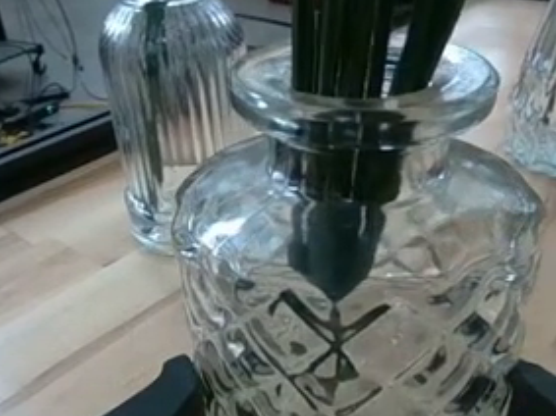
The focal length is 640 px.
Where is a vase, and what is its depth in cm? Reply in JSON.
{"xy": [356, 222], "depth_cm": 8.4}
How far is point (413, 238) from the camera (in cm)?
8.5
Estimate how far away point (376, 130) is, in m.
0.077
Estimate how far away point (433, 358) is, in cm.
9.0
